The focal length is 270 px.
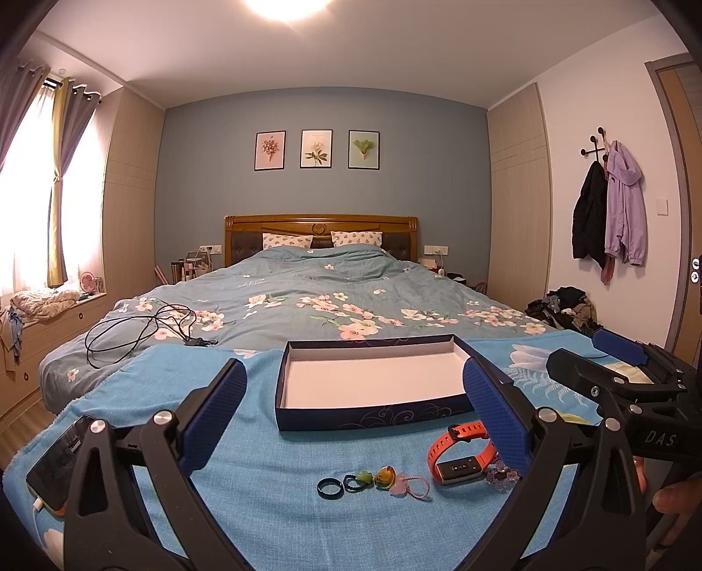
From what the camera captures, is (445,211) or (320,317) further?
(445,211)

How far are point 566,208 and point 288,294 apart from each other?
6.482 ft

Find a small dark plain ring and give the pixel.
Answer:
(330,489)

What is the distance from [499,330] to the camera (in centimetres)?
76.5

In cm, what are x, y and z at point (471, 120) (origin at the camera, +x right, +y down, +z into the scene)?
(126.8, -176.0, 235.0)

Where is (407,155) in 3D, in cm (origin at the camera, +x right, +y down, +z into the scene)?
(51.2, -123.2, 238.6)

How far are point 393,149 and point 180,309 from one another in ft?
7.459

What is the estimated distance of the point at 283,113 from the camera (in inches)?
86.80

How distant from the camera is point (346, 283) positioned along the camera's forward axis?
4.759ft

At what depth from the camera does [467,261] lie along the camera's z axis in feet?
8.641

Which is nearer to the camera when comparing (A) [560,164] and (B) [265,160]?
(A) [560,164]

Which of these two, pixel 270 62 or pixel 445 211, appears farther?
pixel 445 211

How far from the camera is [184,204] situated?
7.477ft

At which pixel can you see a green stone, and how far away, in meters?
[355,481], 0.191 meters

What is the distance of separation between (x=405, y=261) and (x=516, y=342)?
73.80 inches

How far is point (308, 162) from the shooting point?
91.51 inches

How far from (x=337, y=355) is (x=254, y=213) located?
2274 millimetres

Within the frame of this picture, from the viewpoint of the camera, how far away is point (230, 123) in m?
2.170

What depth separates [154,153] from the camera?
205.1cm
